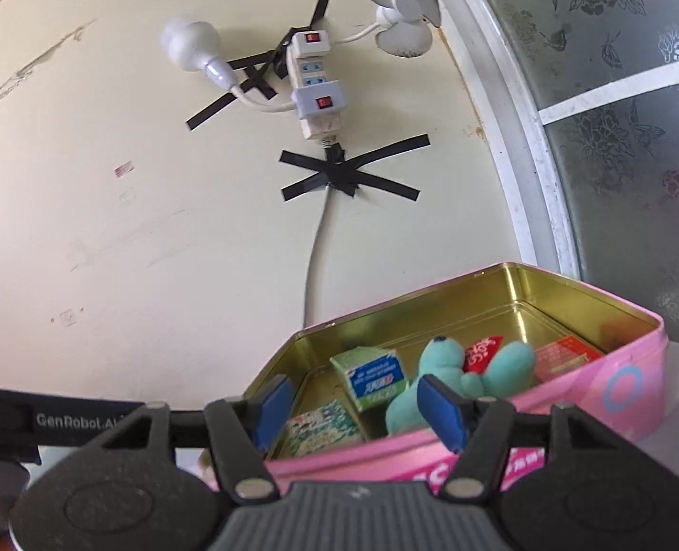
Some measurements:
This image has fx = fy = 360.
In this picture, how far from the camera is the surface at <408, 255>?
[1] 712 mm
[2] 258 mm
[3] 507 mm
[4] 362 mm
=> 3
Straight-line distance, the surface at <507, 366> to the surface at <626, 406>?
[1] 168 mm
[2] 83 mm
=> 2
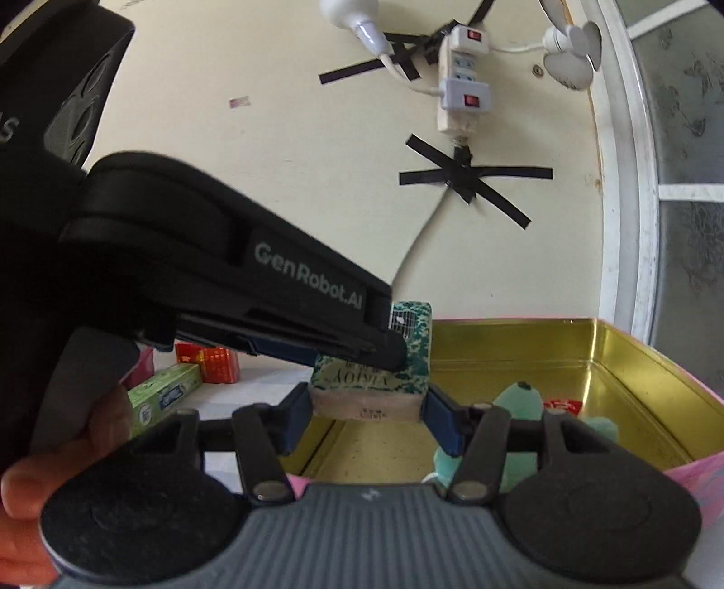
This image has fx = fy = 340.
In this picture, how far from the camera is the surface at <437, 272>?
[1] 98 mm
[2] 442 mm
[3] 46 mm
[4] 208 mm
=> 2
Straight-line distance, the surface at <465, 400> to the surface at <273, 152>?
[1] 253 mm
[2] 386 mm
=> 2
